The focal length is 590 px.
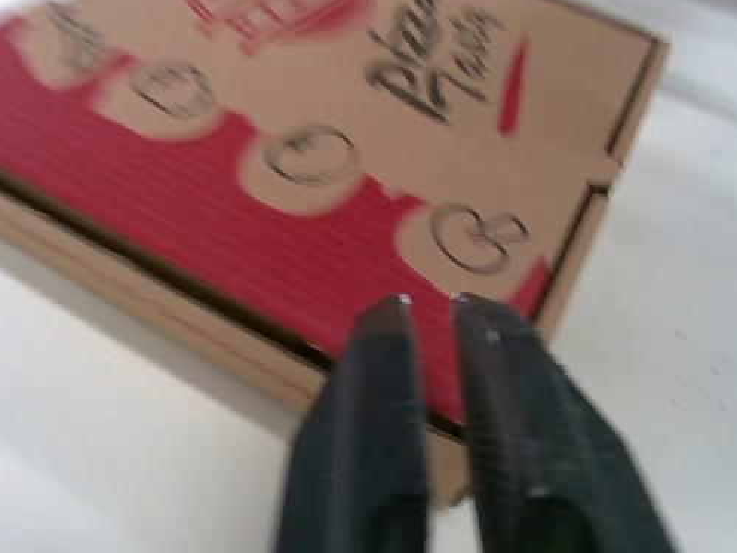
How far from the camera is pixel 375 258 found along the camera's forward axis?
142mm

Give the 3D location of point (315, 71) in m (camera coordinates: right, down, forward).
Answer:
(-0.017, -0.064, 0.181)

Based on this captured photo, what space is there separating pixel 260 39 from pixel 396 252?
9.5 centimetres

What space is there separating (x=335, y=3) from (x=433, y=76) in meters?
0.050

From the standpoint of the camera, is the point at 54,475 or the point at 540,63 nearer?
the point at 54,475

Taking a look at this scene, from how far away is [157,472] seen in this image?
14.2 cm

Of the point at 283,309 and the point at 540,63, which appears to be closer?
the point at 283,309

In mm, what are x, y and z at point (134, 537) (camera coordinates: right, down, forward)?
(-53, 59, 133)

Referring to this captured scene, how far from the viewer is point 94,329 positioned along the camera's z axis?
16.1 cm

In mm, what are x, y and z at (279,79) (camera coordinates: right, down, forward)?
(-27, -61, 178)

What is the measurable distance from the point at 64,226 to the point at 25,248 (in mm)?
31

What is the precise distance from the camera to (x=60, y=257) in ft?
0.523

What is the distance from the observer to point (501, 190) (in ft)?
0.523

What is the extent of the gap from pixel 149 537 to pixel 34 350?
0.059 metres

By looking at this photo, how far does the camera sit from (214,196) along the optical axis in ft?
0.487

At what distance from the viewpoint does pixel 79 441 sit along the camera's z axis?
14.3cm

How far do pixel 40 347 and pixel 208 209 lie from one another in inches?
2.35

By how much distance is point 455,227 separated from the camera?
0.492ft

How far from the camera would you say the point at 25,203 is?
0.149 metres

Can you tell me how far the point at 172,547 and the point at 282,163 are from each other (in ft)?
0.317
